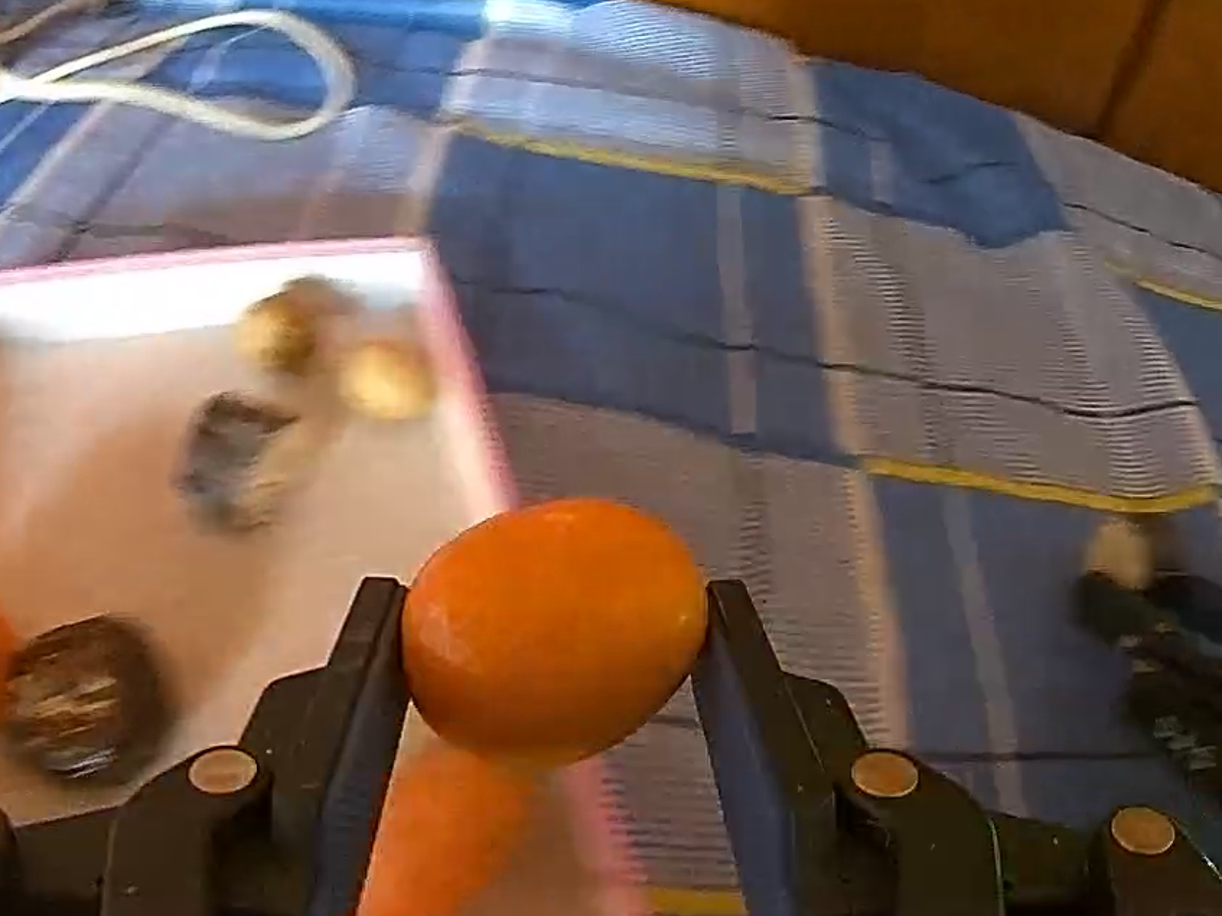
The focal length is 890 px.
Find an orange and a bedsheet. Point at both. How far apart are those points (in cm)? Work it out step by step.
Orange: at (551, 623), depth: about 10.2 cm
Bedsheet: at (872, 331), depth: about 34.3 cm
Gap in the image plane: about 13.9 cm
Depth gap = 34.3 - 10.2 = 24.1 cm
Total distance = sqrt(gap in the image plane^2 + depth gap^2) = sqrt(13.9^2 + 24.1^2) = 27.8 cm
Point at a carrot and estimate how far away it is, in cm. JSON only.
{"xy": [455, 812], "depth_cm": 16.3}
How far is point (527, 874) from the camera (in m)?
0.18
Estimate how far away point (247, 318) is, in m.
0.26
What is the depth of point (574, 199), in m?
0.37
